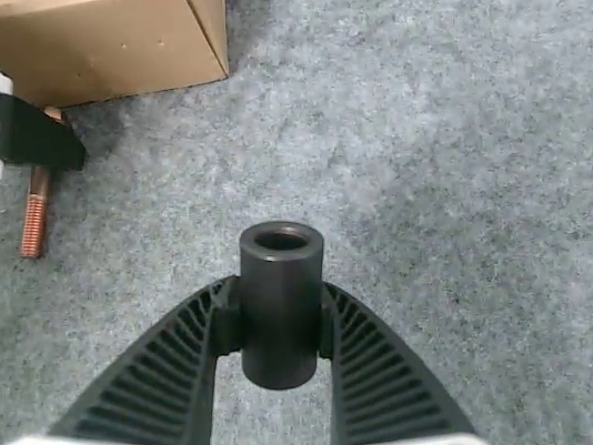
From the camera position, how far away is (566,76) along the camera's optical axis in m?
0.230

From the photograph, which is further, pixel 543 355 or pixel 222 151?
pixel 222 151

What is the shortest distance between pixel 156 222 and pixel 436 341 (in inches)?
5.40

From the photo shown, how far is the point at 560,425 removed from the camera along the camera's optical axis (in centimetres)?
19.0

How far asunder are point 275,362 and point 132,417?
36 millimetres

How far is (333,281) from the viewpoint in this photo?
0.715 feet

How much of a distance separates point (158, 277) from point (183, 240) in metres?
0.020

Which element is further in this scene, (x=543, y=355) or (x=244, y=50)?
(x=244, y=50)

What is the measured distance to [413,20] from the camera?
25.0cm

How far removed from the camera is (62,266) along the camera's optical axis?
239 mm

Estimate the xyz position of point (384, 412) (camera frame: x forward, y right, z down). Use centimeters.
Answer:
(8.6, 1.5, 3.2)

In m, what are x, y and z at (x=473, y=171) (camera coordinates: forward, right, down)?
(0.223, 0.080, -0.023)

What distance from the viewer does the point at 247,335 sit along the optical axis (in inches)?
4.57

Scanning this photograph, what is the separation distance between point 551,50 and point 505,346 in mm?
141

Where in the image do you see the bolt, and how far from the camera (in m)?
(36, 216), 0.240 m

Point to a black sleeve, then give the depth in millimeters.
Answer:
[282,327], 108 millimeters

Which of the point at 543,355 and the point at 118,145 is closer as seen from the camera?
the point at 543,355

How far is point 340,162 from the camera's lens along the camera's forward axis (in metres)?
0.234

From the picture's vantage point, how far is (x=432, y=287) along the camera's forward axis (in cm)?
21.1
